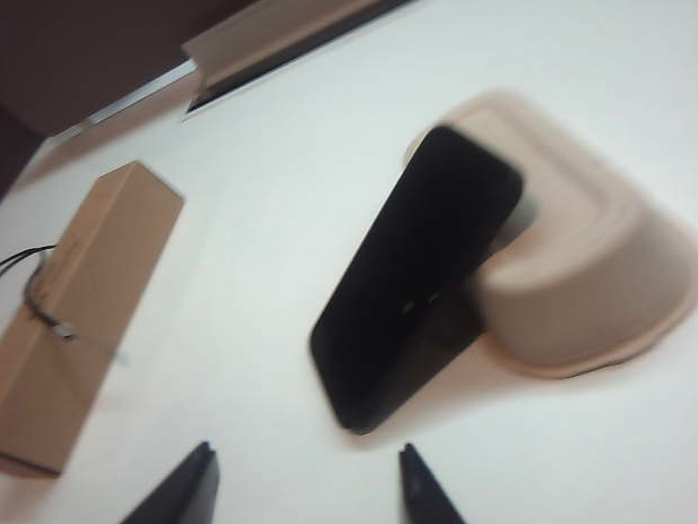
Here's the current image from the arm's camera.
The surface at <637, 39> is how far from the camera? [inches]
Approximately 13.9in
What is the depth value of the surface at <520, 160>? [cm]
Approximately 26.5cm
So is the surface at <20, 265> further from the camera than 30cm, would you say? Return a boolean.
True
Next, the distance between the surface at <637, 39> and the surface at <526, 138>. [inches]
Approximately 6.2in
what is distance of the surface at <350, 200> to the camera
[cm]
Approximately 41.3cm
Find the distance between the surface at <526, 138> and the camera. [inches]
Approximately 10.8in
